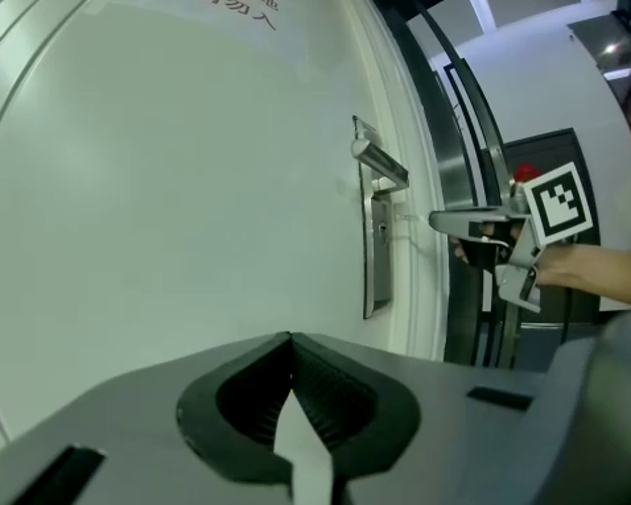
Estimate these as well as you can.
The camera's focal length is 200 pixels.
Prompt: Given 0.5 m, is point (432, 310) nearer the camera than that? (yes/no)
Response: Yes.

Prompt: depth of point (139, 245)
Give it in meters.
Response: Approx. 0.120 m.

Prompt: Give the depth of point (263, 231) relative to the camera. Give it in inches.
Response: Approx. 7.6 in.

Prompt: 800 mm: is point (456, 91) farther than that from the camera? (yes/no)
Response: Yes.

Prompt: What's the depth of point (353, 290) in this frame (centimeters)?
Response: Approx. 28.0 cm.

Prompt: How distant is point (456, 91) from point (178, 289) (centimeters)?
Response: Approx. 197.2 cm.

